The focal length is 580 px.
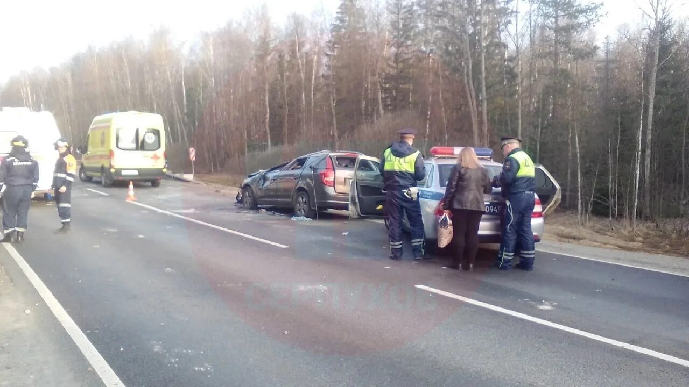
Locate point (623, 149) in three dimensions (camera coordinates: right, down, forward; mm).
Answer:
(9814, -1543, 20359)

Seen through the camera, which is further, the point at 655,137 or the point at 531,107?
the point at 531,107

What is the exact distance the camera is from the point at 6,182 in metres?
10.1

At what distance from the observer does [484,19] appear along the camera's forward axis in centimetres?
3183

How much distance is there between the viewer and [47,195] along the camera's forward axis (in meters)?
16.6

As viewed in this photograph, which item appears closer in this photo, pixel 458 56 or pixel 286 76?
pixel 458 56

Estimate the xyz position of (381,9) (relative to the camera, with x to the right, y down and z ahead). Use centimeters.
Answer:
(291, -1428, 4497)

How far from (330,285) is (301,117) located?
3751 cm

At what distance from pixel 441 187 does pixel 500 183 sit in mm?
1087

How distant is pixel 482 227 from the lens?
8.52 meters

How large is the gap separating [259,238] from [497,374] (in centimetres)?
705

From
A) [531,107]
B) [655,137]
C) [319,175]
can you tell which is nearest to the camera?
[319,175]

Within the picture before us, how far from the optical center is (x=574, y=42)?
1284 inches

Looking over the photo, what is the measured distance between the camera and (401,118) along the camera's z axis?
34.6 meters

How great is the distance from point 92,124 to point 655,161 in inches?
864

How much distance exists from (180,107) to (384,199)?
156 feet

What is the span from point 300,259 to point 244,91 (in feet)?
120

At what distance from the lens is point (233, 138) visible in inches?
1619

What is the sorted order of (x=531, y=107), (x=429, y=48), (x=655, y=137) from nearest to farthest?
(x=655, y=137) < (x=531, y=107) < (x=429, y=48)

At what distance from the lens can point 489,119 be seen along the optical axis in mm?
34219

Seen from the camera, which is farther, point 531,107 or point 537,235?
point 531,107

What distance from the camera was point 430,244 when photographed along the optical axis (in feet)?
33.3

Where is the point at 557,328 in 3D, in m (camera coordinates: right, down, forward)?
(2.06, 1.30, 5.60)
